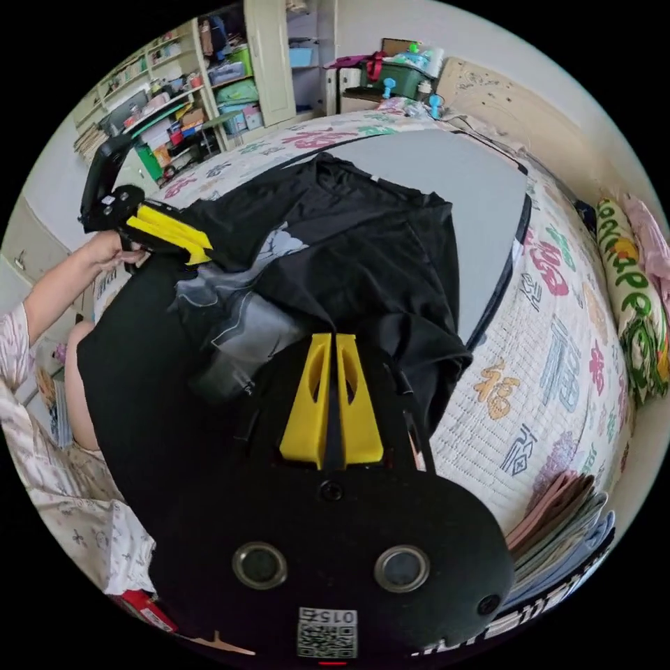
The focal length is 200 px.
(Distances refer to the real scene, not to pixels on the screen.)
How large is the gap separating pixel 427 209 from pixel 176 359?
431mm

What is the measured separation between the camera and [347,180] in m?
0.30

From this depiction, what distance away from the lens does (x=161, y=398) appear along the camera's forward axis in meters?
0.20

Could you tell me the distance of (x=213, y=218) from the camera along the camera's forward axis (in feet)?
0.93

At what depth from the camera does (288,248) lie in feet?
0.80

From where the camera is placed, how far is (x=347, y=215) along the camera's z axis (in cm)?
26.3

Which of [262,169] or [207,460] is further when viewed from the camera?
[262,169]

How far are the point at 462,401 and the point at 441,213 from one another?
288 mm

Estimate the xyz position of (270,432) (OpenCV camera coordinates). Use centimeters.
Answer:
(-2.4, 3.3, 6.5)

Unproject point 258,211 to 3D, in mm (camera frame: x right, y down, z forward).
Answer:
(-131, -221, 283)

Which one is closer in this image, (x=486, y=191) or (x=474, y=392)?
(x=474, y=392)

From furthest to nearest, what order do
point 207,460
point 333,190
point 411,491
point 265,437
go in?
point 333,190 → point 207,460 → point 265,437 → point 411,491

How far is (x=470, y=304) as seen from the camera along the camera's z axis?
22.0 cm

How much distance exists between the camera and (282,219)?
0.875ft

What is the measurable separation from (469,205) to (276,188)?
0.39m

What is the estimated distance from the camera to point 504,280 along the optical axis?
0.758ft

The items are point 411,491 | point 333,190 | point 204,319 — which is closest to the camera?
point 411,491

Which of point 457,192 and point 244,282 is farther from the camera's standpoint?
point 457,192

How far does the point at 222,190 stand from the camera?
1.083 feet

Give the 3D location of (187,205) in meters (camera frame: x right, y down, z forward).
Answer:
(-0.357, -0.325, 0.330)

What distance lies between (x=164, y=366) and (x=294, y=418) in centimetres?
25.8

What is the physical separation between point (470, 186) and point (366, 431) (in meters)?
0.57

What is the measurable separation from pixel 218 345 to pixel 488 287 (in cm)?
36.2
